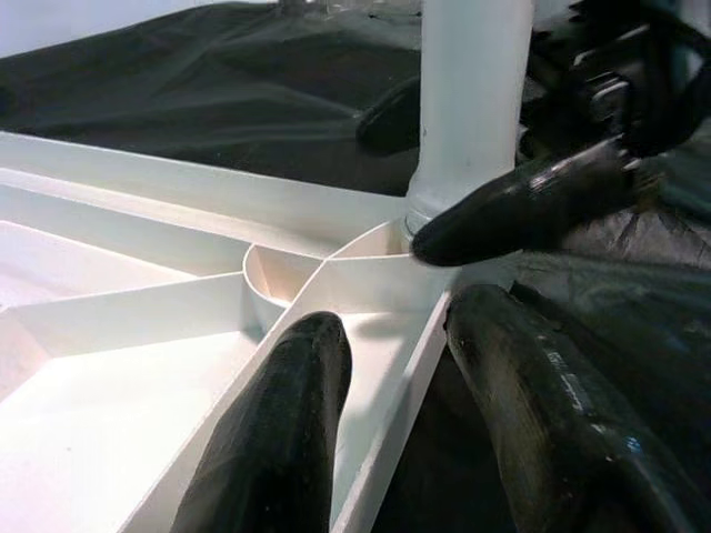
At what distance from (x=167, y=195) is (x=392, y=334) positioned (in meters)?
0.18

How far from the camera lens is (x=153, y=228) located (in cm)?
22.3

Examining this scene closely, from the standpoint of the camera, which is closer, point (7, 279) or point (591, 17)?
point (591, 17)

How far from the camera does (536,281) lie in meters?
0.20

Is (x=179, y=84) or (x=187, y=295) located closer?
(x=187, y=295)

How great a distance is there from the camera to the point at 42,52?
0.57 m

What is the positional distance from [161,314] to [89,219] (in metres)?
0.10

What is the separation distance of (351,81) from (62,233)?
0.24 meters

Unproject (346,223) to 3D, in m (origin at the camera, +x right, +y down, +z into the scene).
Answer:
(-0.007, -0.021, 0.229)

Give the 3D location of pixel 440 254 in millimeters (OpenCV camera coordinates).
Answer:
(26, -3, 148)

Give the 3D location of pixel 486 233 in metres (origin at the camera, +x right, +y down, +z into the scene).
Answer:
(0.039, -0.010, 0.139)

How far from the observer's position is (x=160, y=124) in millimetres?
364

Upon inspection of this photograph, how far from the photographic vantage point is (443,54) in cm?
14.2

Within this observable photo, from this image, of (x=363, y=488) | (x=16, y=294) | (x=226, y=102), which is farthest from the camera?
(x=226, y=102)

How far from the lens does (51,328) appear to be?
190 millimetres

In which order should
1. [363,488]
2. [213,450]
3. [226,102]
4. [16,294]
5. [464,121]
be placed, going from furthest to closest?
[226,102]
[16,294]
[464,121]
[363,488]
[213,450]

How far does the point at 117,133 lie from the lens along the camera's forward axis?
0.36 meters

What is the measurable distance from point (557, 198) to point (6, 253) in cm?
28.4

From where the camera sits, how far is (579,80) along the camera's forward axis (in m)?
0.15

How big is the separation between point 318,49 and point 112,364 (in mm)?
367

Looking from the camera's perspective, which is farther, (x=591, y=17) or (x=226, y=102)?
(x=226, y=102)

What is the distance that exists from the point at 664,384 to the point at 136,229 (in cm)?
24.0

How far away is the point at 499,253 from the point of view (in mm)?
146
